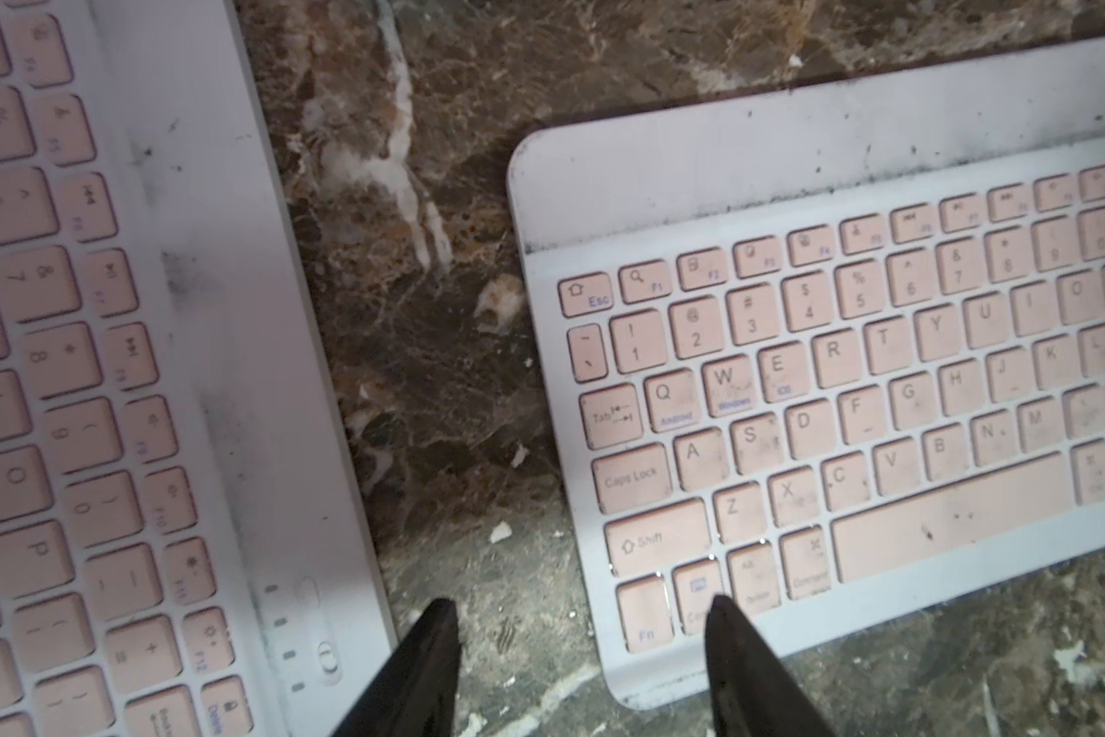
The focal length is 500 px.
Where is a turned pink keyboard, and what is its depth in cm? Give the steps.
Position in the image: (907, 433)
Opposite edges: (898, 207), (972, 543)
Span in pixels = sqrt((972 - 898)**2 + (543 - 207)**2) = 344 px
Actual span ~ 10.2 cm
Depth = focal length * actual span / span in pixels = 500 * 10.2 / 344 = 14.8 cm
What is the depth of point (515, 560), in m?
0.137
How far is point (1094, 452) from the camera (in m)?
0.164
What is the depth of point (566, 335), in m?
0.136
